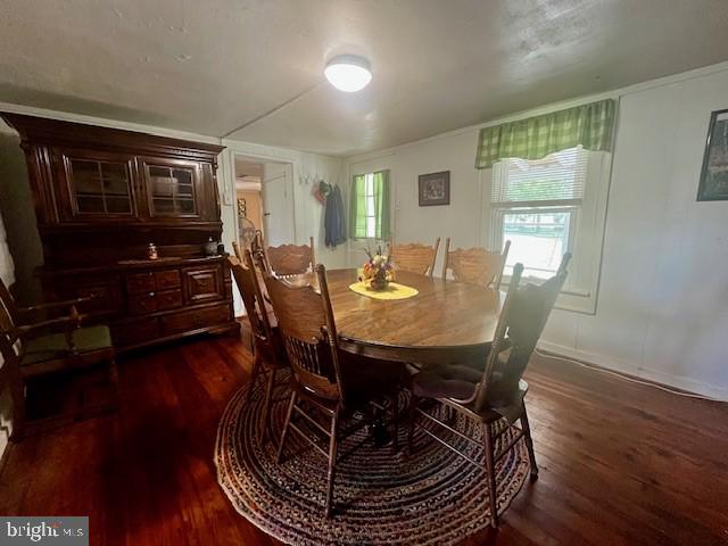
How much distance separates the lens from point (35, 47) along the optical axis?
1619 millimetres

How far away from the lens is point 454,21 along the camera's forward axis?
1447 millimetres

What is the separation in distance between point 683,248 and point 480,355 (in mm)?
1981

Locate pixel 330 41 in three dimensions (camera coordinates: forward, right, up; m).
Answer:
(1.61, -0.17, 1.19)

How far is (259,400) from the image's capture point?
2.05 m

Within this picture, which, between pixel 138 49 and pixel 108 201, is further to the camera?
pixel 108 201

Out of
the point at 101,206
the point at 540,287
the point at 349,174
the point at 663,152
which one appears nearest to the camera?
the point at 540,287

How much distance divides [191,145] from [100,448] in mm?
2437

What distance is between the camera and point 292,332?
1282 mm

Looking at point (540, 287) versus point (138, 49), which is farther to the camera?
point (138, 49)

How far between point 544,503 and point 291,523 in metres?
1.05

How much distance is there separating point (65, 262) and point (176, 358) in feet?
3.88

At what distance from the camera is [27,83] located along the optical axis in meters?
2.04

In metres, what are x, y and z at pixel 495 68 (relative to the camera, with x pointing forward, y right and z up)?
(1.94, 0.81, 1.27)

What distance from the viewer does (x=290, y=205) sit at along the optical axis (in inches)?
167

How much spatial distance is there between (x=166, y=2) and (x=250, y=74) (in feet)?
2.19

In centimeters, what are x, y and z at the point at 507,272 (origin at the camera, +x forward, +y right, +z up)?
(314, 145, 1)

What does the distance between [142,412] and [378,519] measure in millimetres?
1579

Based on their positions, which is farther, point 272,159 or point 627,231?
point 272,159

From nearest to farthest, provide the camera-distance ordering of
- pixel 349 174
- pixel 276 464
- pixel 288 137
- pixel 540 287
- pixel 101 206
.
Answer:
pixel 540 287, pixel 276 464, pixel 101 206, pixel 288 137, pixel 349 174

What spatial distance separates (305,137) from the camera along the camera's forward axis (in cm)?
345

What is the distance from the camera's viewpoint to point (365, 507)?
4.23ft

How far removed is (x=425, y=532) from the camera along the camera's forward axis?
1.18 m
